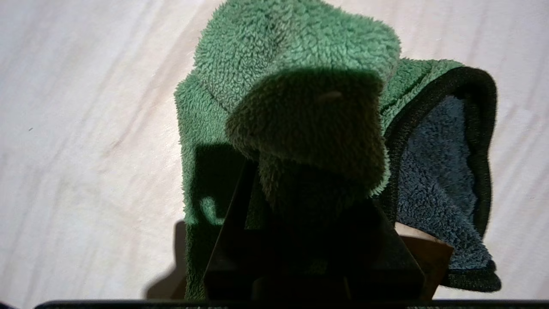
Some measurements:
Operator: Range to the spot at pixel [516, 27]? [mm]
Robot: around 199 mm
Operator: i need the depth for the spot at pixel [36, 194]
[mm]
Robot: around 178 mm
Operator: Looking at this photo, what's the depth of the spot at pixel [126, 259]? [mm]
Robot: around 183 mm
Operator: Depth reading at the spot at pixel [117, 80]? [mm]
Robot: around 180 mm
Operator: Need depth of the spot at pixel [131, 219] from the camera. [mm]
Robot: around 182 mm
